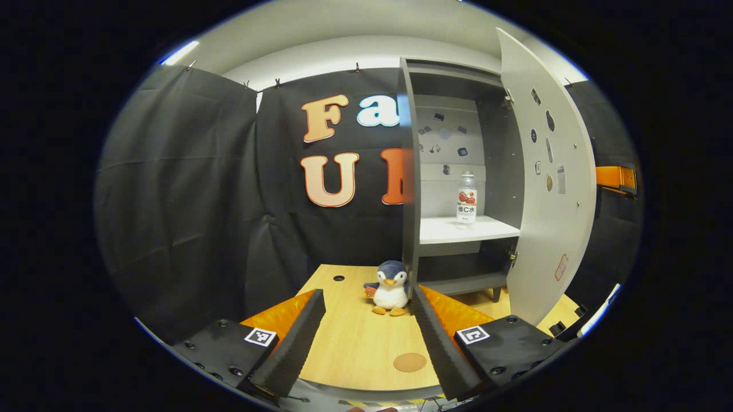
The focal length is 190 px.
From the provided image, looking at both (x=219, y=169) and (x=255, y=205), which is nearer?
(x=219, y=169)

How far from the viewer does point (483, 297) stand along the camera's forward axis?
545 mm

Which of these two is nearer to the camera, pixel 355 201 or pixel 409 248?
pixel 409 248

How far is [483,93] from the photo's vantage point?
1.643 ft

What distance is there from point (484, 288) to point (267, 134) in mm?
1376

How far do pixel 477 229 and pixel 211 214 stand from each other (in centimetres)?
107.7

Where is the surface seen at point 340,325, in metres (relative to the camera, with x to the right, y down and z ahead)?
(-0.084, 0.448, 0.495)

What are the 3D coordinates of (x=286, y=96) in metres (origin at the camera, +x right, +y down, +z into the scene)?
(-0.520, -0.840, 0.911)

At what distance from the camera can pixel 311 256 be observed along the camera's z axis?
1066 millimetres

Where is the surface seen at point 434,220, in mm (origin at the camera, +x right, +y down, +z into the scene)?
(267, 53, 665)

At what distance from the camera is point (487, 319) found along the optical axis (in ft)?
0.237

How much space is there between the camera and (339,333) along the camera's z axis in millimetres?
450

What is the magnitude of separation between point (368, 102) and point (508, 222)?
97.5 cm

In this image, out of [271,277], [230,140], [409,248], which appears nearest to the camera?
[409,248]

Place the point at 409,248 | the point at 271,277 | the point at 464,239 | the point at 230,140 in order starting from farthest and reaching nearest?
the point at 271,277 > the point at 230,140 > the point at 409,248 > the point at 464,239

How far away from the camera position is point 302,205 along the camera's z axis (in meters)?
1.013

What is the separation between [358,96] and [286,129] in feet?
1.611

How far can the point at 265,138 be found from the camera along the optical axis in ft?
3.073

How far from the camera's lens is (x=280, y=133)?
0.952 meters

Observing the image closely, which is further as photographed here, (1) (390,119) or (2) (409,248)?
(1) (390,119)

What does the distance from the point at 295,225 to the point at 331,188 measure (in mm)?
354

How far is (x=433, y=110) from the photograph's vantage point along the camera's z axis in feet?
2.162

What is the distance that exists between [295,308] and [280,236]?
1010 mm
